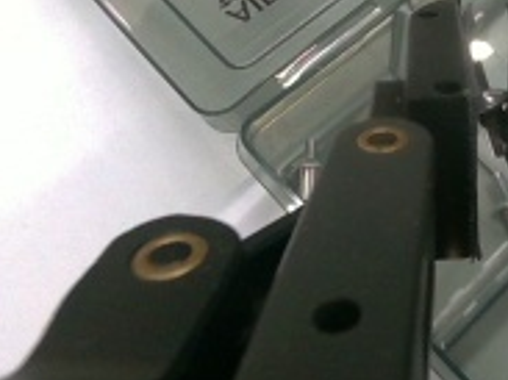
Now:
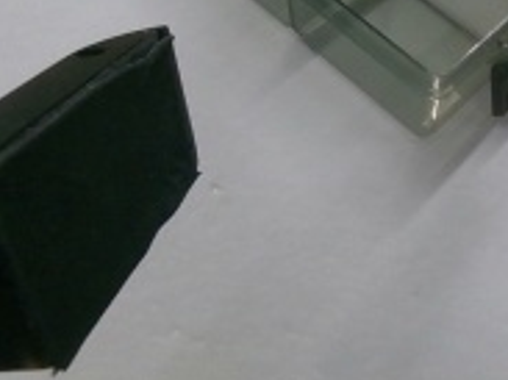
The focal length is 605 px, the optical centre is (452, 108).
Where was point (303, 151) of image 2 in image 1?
out of view
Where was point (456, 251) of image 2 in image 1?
out of view
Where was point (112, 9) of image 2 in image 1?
hidden
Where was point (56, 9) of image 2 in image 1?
hidden
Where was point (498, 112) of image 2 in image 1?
out of view
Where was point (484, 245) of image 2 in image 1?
out of view
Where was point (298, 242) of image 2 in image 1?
out of view
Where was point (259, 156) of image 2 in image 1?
out of view
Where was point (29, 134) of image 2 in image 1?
on the gripper
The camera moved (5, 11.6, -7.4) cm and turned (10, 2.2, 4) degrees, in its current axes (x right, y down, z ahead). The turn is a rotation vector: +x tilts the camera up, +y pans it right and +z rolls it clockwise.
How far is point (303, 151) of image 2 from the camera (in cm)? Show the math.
Same point in image 1: out of view, so can't triangulate
Depth ≈ 19.7 cm
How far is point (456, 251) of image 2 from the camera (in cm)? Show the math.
Same point in image 1: out of view, so can't triangulate
Depth ≈ 18.6 cm
